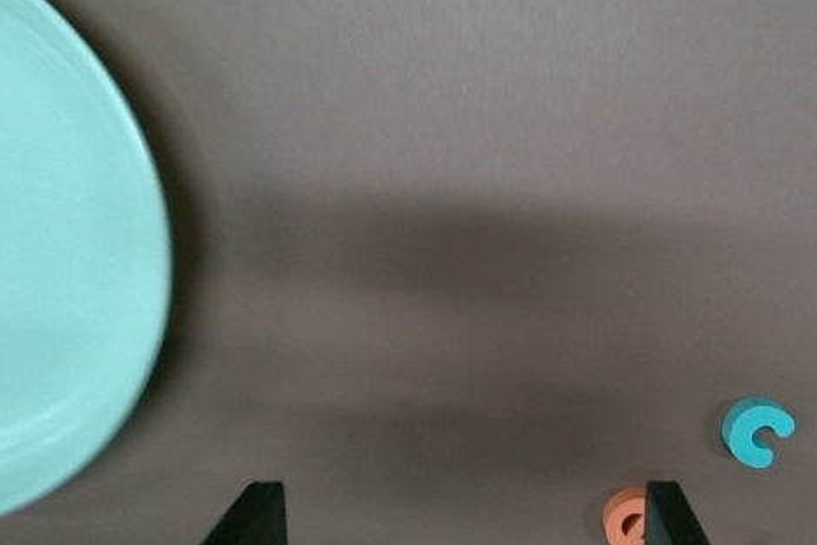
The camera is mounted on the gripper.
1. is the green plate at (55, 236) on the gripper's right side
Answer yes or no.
No
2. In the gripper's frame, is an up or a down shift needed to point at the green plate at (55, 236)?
Up.
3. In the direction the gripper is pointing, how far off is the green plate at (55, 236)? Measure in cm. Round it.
Approx. 7 cm.
